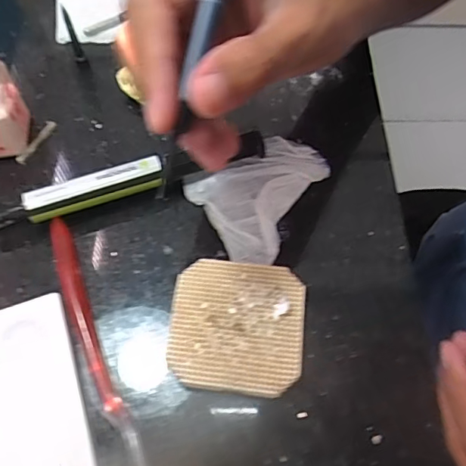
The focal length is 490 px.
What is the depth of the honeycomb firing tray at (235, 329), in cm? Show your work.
Endpoints: (169, 328), (304, 328)
Physical span ≈ 6.9 cm
Apparent span = 304 - 169 = 135 px
Depth = focal length · physical span / apparent span = 490 · 6.9 / 135 = 25.0 cm
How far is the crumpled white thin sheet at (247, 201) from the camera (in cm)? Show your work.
Endpoints: (302, 144), (229, 259)
Physical span ≈ 8.2 cm
Apparent span = √((302 - 229)² + (259 - 144)²) = 136 px
Depth = focal length · physical span / apparent span = 490 · 8.2 / 136 = 29.5 cm
